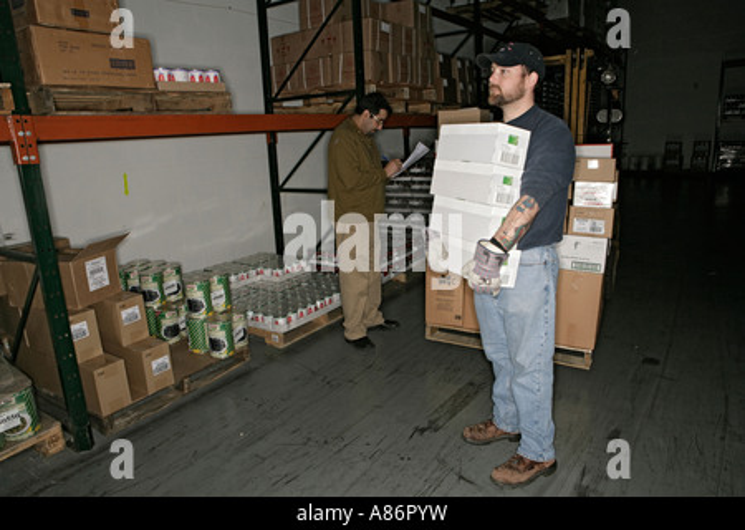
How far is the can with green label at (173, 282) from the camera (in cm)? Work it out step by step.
Edge pixels: (171, 262), (173, 302)
Real size ≈ 33.0 cm
Size in pixels = √((173 - 171)² + (302 - 262)²) = 40 px
Focal length ≈ 490 px
Depth = focal length · real size / size in pixels = 490 · 33.0 / 40 = 404.2 cm
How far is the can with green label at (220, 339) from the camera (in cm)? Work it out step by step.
Edge pixels: (218, 314), (222, 359)
Real size ≈ 36.0 cm
Size in pixels = √((222 - 218)² + (359 - 314)²) = 45 px
Depth = focal length · real size / size in pixels = 490 · 36.0 / 45 = 392.0 cm
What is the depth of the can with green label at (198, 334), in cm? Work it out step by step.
Edge pixels: (195, 316), (199, 354)
Real size ≈ 30.1 cm
Size in pixels = √((199 - 195)² + (354 - 316)²) = 38 px
Depth = focal length · real size / size in pixels = 490 · 30.1 / 38 = 388.1 cm
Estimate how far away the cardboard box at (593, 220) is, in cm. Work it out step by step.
Edge pixels: (568, 220), (614, 223)
Real size ≈ 36.2 cm
Size in pixels = √((614 - 568)² + (223 - 220)²) = 46 px
Depth = focal length · real size / size in pixels = 490 · 36.2 / 46 = 385.6 cm
